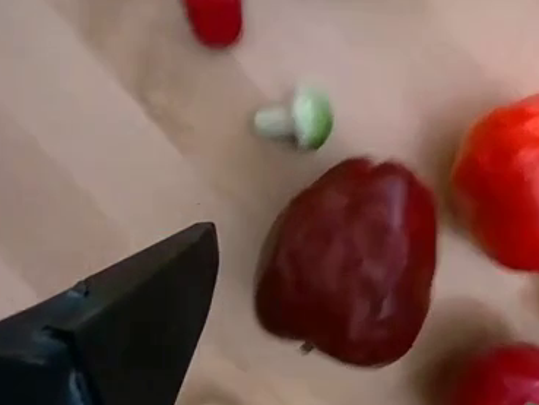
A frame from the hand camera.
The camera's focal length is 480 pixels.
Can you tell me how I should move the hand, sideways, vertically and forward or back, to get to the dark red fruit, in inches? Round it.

left 0 inches, down 2 inches, forward 2 inches

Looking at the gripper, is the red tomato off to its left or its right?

right

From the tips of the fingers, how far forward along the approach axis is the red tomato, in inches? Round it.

3 inches

